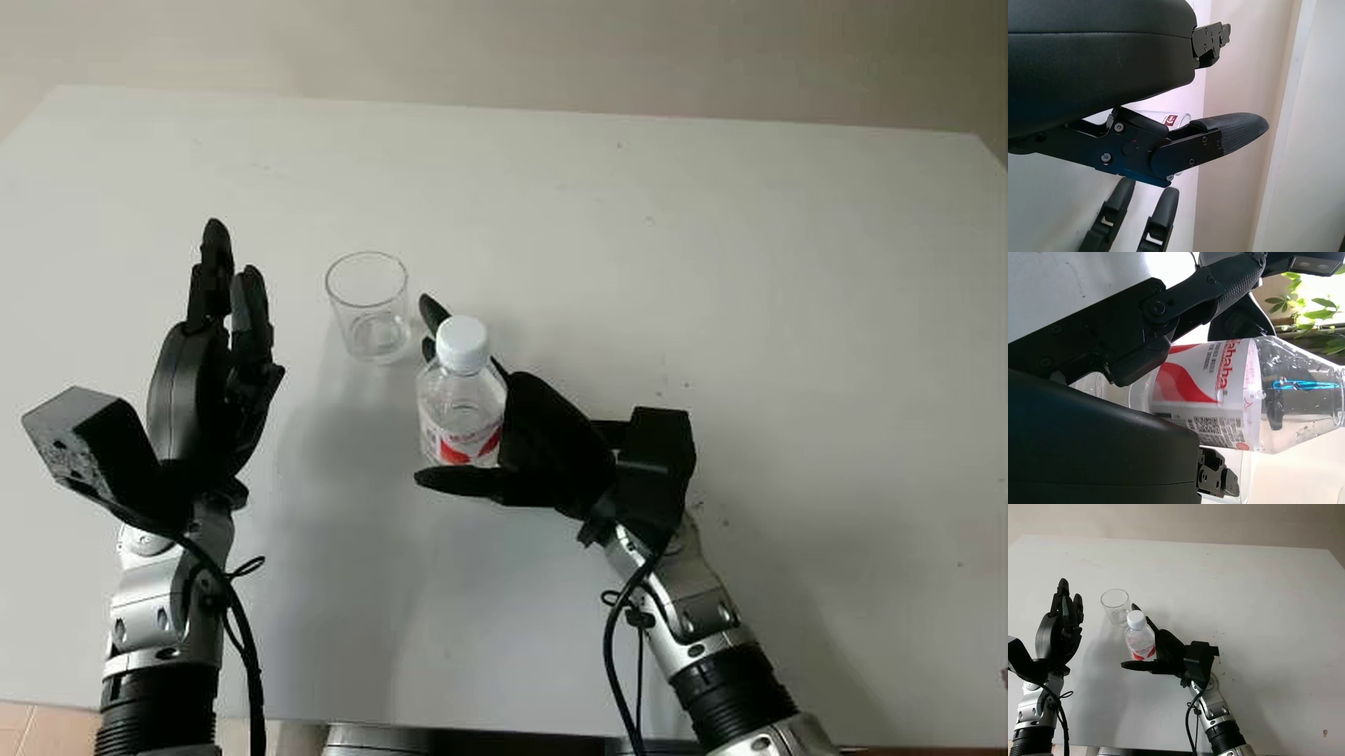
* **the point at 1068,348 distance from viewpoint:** 0.068m
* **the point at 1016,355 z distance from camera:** 0.064m
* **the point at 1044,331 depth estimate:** 0.067m
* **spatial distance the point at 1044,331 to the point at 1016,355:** 0.010m
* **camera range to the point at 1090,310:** 0.072m
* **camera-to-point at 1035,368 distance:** 0.065m
